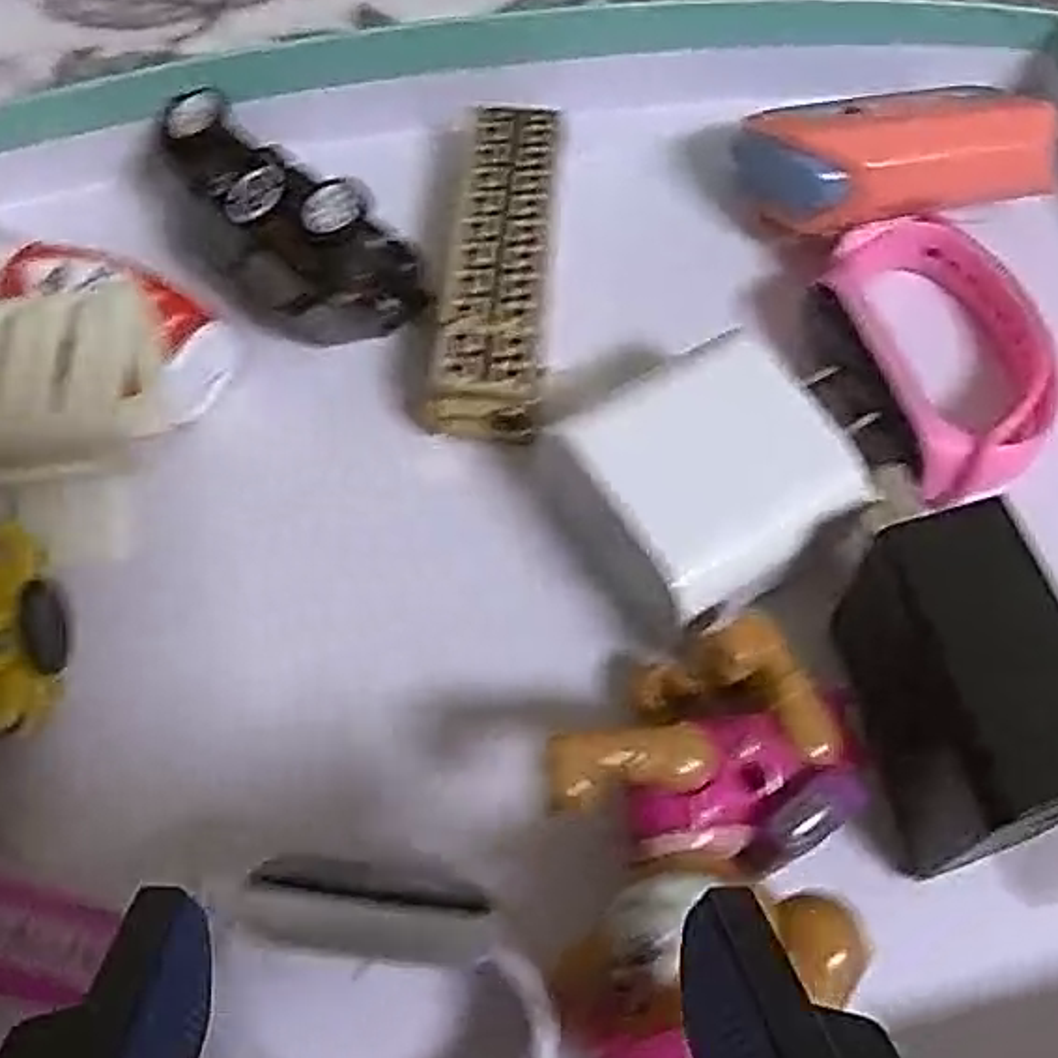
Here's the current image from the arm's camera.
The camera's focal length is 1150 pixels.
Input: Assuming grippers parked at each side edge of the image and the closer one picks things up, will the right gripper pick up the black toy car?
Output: No.
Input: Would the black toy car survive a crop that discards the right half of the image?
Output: Yes.
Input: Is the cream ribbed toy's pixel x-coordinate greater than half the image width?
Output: No.
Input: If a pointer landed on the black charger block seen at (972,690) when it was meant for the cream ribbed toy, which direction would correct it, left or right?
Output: Left.
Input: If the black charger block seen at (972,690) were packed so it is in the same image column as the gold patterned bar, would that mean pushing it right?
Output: No.
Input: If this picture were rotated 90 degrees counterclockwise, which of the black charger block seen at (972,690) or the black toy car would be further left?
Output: The black toy car.
